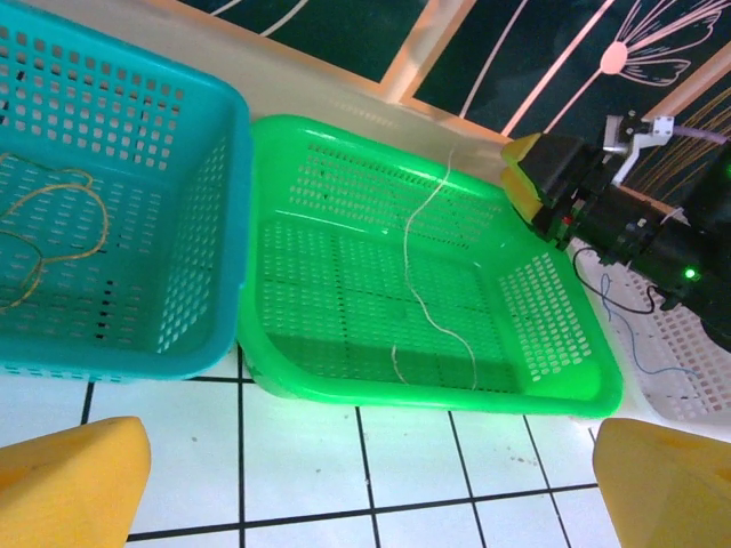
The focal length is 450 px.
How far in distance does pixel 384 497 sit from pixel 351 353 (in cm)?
12.1

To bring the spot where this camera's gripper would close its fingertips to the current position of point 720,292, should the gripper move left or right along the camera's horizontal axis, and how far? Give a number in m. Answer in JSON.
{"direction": "right", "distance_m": 0.267}

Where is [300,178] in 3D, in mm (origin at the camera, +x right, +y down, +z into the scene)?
(-60, -95, 437)

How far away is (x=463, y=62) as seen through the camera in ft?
1.594

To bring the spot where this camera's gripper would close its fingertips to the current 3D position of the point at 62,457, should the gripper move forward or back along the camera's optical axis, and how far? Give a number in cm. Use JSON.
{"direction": "back", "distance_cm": 2.1}

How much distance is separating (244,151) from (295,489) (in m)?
0.249

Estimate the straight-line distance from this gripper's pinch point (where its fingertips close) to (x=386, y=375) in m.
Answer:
0.324

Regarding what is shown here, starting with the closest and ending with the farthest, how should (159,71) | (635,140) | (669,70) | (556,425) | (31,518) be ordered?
1. (31,518)
2. (159,71)
3. (635,140)
4. (556,425)
5. (669,70)

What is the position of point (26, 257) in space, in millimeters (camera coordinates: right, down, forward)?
(-239, -14, 318)

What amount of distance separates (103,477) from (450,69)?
507 mm

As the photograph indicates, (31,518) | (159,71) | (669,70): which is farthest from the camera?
(669,70)

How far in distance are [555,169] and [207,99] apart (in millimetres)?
298

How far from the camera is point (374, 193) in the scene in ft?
1.546

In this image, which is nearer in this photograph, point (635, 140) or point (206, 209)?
point (206, 209)

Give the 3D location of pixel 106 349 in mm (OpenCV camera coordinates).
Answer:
(-123, 35, 214)

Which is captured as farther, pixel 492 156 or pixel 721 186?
pixel 492 156

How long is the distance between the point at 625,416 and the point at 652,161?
43.7 cm

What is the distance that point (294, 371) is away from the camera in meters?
0.266

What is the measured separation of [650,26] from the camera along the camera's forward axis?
48.4 centimetres

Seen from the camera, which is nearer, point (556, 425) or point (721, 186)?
point (721, 186)

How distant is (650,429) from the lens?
0.273ft

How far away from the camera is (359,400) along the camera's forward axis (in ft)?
0.910

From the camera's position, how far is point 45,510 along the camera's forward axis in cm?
6.6

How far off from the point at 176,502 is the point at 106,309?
143 millimetres

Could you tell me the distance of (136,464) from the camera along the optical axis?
90 millimetres

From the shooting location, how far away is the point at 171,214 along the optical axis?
39.6 centimetres

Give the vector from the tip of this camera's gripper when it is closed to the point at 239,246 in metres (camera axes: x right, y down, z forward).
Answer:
(-0.080, -0.054, 0.192)
